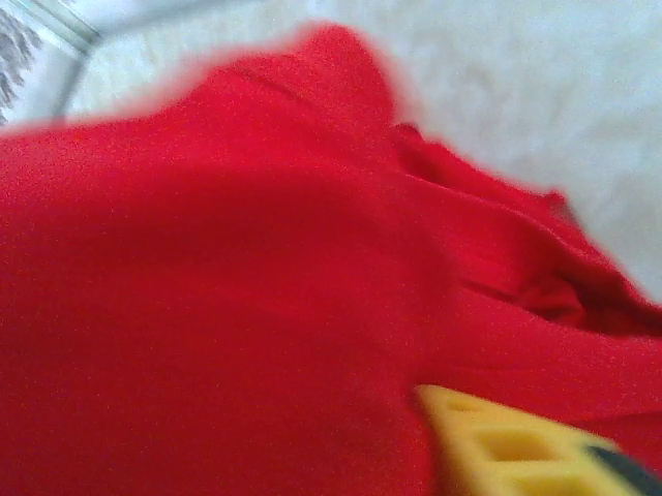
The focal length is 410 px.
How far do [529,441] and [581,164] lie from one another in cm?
17.3

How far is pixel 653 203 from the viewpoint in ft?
0.586

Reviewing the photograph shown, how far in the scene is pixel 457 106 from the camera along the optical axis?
0.241m

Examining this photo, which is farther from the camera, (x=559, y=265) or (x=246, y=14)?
(x=246, y=14)

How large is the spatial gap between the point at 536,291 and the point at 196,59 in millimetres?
380

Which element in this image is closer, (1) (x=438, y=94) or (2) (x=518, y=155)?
(2) (x=518, y=155)

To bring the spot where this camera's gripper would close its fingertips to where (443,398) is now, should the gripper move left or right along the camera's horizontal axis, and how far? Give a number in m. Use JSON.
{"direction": "right", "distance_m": 0.022}

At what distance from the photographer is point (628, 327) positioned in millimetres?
161

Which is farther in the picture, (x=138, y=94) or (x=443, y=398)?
(x=138, y=94)

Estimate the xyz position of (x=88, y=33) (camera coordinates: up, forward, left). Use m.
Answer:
(0.307, 0.563, 0.340)

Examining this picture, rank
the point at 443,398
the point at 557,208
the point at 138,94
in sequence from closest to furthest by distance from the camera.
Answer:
the point at 443,398
the point at 557,208
the point at 138,94

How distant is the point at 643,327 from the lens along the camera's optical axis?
158 millimetres

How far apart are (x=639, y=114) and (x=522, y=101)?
0.054 meters

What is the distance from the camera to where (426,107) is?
25.1 centimetres

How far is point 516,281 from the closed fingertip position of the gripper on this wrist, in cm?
11.0

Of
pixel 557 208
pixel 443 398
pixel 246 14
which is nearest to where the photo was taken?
pixel 443 398

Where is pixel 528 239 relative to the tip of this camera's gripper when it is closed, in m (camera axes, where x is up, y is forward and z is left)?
(0.041, 0.073, -0.080)

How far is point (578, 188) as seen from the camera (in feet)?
0.640

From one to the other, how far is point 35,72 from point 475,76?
589mm

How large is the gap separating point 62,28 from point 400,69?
0.527 m

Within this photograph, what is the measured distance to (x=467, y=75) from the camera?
0.243 m

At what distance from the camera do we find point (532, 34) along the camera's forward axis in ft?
0.756

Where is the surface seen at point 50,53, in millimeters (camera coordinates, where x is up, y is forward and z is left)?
(275, 555, 388)

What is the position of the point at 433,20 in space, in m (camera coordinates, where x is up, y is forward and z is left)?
(0.155, 0.268, -0.068)

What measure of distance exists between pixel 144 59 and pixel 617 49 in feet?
1.473

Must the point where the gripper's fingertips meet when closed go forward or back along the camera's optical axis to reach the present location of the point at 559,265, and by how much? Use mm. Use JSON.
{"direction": "forward", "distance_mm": 74}

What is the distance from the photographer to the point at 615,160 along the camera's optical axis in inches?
7.51
